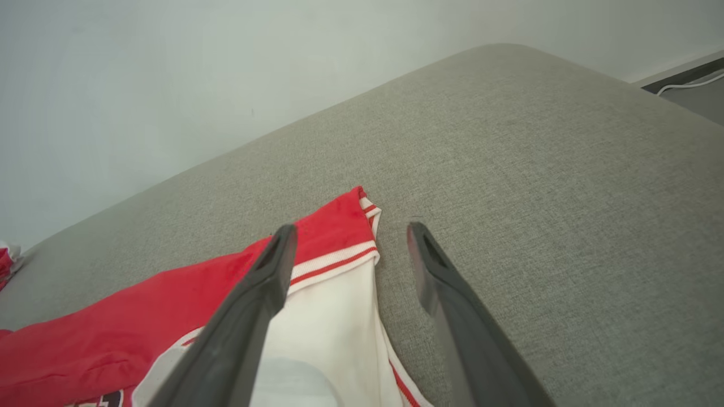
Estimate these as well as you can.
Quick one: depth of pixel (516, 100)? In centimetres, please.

~26.0 cm.

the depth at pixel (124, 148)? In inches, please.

~21.7 in.

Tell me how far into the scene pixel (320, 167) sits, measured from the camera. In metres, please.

~0.277 m.

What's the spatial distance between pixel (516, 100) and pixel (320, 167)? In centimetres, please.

~20.0 cm.

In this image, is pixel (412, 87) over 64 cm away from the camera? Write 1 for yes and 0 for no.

0

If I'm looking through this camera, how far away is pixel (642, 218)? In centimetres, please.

~14.9 cm.

